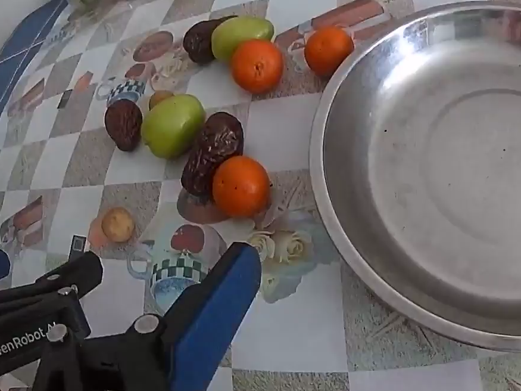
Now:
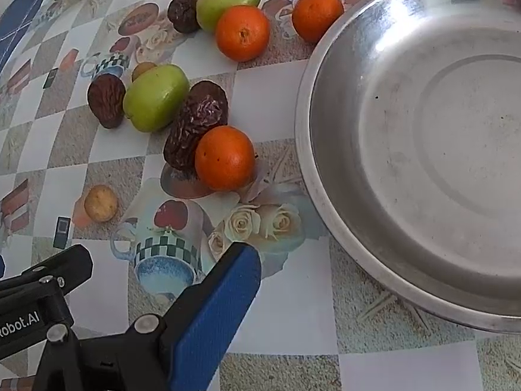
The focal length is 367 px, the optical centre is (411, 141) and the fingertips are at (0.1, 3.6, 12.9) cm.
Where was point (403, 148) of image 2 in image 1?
[410, 179]
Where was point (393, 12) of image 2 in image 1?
[401, 49]
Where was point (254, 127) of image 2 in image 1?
[269, 157]
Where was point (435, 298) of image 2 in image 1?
[439, 319]
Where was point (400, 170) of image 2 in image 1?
[408, 199]
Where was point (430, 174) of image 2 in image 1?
[435, 204]
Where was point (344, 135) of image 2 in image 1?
[354, 166]
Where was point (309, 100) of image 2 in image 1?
[322, 133]
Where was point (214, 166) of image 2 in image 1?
[231, 194]
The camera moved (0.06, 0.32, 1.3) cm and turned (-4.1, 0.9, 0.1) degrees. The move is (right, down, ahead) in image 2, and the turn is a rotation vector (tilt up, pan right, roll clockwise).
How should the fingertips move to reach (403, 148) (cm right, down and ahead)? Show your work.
In image 1: (410, 179)
Lens distortion: small
Corrected for the turn = (410, 179) rotated by (4.1, -0.9, -0.1) degrees = (404, 153)
Disparity in y = 153 - 148 = 5 px, too small to triangulate
Estimated depth ~ 20.9 cm
Right of the camera = (x - centre x) * depth / focal length = (403 - 411) * 20.9 / 367 = -0.5 cm
Down from the camera = (y - centre y) * depth / focal length = (148 - 141) * 20.9 / 367 = 0.4 cm
From the fingertips = (right, down, depth) - fingertips = (-0.5, 0.4, 20.9) - (0.1, 3.6, 12.9) = (-0.6, -3.2, 8.0) cm
Would the fingertips close on that exact spot? no
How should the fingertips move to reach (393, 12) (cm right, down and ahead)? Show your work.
In image 1: (401, 49)
Lens distortion: small
Corrected for the turn = (401, 49) rotated by (4.1, -0.9, -0.1) degrees = (395, 20)
Disparity in y = 20 - 12 = 8 px, too small to triangulate
Estimated depth ~ 23.4 cm
Right of the camera ~ -1.2 cm
Down from the camera ~ -8.6 cm
From the fingertips = (right, down, depth) - fingertips = (-1.2, -8.6, 23.4) - (0.1, 3.6, 12.9) = (-1.3, -12.2, 10.5) cm
Would the fingertips close on that exact spot? no
